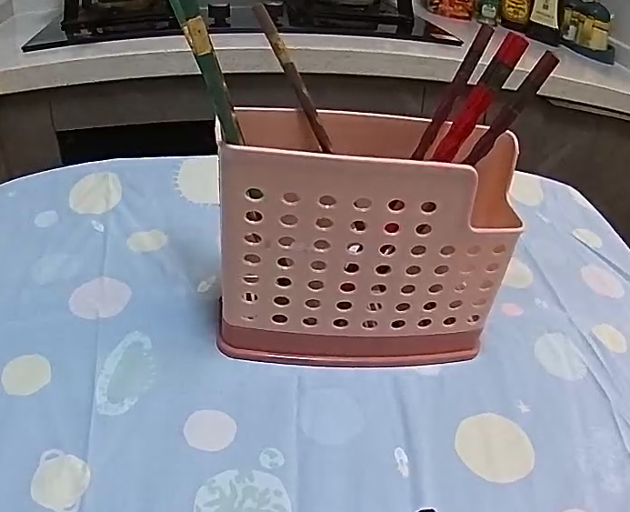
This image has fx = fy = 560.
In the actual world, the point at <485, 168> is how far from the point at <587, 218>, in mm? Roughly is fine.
312 mm
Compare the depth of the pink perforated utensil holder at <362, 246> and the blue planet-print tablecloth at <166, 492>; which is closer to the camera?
The blue planet-print tablecloth
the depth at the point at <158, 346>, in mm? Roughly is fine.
353 mm
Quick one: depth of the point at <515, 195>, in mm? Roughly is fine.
589 mm
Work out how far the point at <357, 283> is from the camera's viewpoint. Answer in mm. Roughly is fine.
328 mm
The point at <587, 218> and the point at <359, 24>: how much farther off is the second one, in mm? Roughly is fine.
390 mm
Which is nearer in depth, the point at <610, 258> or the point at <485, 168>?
The point at <485, 168>
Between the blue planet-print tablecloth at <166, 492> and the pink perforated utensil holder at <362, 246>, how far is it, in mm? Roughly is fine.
171 mm
